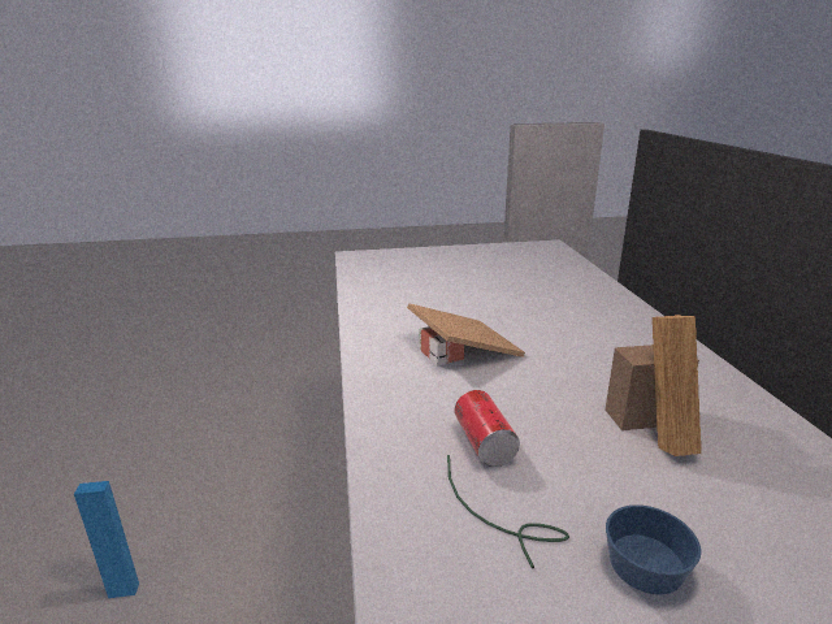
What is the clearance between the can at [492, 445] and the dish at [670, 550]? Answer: 171 millimetres
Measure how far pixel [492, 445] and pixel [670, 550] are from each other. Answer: 259 millimetres
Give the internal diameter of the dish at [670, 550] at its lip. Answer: 98 millimetres
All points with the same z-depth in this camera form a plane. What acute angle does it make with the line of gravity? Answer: 24 deg
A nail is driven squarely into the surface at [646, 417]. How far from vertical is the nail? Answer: 90 deg
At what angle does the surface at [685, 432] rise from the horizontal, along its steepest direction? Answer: 68 deg
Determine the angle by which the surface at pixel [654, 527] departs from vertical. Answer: 14 deg
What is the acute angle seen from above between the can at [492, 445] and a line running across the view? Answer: 76 deg
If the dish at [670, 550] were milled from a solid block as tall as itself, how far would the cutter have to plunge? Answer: 38 millimetres
